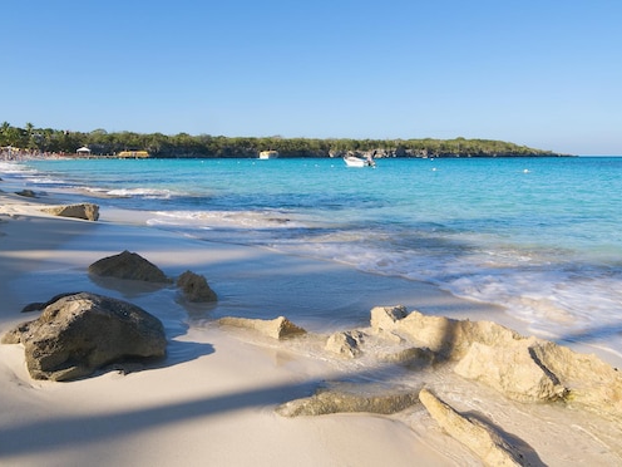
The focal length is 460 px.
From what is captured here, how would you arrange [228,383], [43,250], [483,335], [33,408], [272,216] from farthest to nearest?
[272,216] > [43,250] > [483,335] > [228,383] > [33,408]

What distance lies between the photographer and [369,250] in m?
9.51

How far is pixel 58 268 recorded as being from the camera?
6.23m

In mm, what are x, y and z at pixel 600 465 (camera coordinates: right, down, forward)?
(1625, 1305, 2723)

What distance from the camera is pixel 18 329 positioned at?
356cm

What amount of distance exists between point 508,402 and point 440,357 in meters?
0.73

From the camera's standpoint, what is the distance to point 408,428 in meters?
2.92

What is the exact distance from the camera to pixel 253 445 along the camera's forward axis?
261cm

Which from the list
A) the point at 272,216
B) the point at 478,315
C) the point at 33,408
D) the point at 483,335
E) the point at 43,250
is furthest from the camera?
the point at 272,216

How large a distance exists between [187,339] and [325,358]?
4.09 feet

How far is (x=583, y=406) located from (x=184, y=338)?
3098 mm

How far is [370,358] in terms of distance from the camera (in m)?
3.85

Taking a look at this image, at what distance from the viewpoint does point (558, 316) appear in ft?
18.9

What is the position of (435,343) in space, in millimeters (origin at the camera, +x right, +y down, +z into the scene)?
(1068, 945, 4062)

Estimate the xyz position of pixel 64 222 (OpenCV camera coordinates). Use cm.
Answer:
(-564, -24, 1024)

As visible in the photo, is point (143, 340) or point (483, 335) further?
point (483, 335)

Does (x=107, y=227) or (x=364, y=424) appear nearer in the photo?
(x=364, y=424)

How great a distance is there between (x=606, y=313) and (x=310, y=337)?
4046 millimetres

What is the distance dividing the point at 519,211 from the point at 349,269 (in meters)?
12.4

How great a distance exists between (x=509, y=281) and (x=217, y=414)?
5.77 meters

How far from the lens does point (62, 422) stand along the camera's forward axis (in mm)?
2621

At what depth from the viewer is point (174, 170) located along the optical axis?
205 ft
